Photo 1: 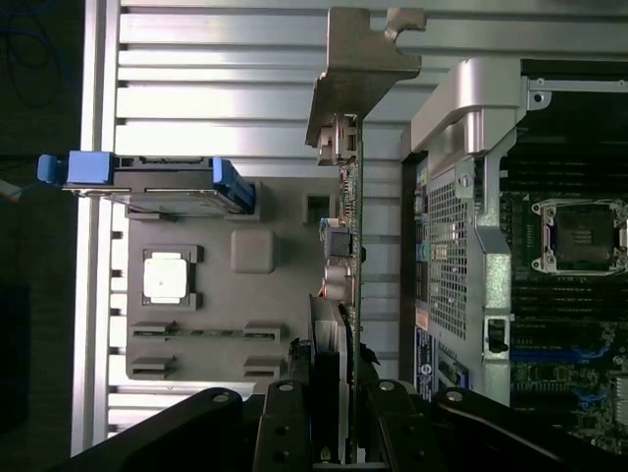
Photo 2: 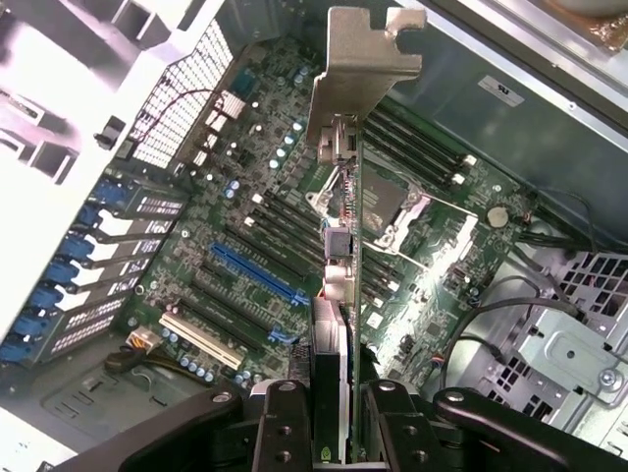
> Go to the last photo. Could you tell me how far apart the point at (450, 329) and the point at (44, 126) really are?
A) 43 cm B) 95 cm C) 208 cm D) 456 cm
A) 43 cm
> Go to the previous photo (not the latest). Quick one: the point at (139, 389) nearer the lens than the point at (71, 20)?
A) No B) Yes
B) Yes
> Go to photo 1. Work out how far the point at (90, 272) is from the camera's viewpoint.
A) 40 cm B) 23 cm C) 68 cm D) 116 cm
A) 40 cm
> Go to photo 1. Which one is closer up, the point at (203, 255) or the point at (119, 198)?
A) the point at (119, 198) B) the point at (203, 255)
A) the point at (119, 198)
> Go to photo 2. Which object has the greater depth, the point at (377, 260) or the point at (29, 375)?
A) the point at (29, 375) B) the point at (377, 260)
B) the point at (377, 260)
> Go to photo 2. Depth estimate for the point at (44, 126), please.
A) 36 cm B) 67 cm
A) 36 cm
